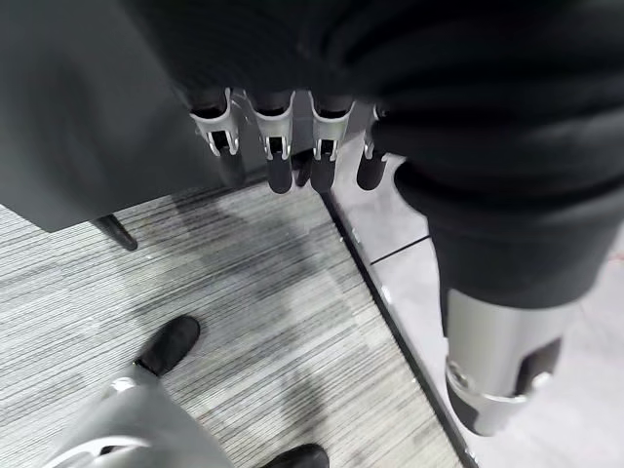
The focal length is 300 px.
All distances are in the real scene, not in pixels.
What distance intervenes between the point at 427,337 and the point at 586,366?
32.0 centimetres

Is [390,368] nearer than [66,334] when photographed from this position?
No

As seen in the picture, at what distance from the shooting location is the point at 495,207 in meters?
0.06

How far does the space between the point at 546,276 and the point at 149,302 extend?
2.050ft

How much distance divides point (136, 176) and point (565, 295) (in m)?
0.36

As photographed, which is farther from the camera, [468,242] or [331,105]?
[331,105]

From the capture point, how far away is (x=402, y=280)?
69.2 cm

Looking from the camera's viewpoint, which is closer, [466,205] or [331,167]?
[466,205]

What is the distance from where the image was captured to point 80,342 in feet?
1.74

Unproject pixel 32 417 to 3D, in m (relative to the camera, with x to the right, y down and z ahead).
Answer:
(-0.458, 0.272, 0.492)

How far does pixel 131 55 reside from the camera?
0.20m

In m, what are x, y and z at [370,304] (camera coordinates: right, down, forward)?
(0.123, 0.124, 0.699)

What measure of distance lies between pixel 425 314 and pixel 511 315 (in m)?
0.62

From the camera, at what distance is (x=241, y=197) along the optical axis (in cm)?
66.9

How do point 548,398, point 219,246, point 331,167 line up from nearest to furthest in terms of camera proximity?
point 331,167 → point 548,398 → point 219,246

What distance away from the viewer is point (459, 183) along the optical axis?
6.7cm

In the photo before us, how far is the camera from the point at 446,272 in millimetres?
88

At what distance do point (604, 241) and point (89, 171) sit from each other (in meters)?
0.35

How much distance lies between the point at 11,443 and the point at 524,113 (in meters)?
0.75

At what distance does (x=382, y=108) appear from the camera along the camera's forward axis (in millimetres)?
69

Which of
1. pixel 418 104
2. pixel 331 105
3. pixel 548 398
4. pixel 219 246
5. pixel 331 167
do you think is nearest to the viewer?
pixel 418 104

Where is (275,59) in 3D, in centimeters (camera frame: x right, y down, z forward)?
(-0.9, -4.3, 6.9)

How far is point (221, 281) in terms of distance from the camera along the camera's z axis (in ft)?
2.03
